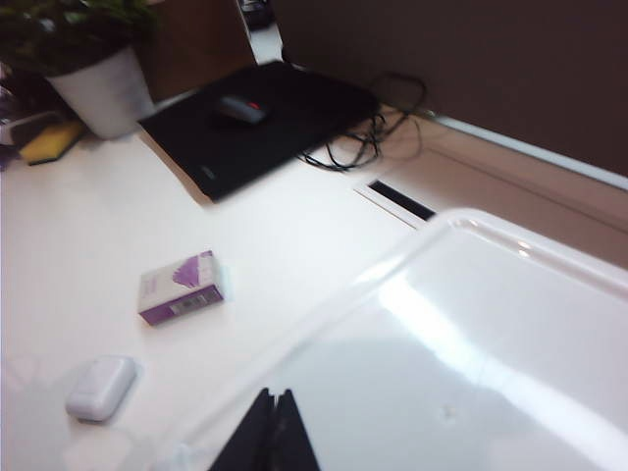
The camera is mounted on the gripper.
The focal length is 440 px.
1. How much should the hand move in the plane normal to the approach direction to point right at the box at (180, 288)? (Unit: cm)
left: 13.0cm, then down: 18.5cm
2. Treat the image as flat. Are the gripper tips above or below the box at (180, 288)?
below
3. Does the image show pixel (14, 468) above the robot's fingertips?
no
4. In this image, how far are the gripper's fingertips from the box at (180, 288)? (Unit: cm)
35.2cm
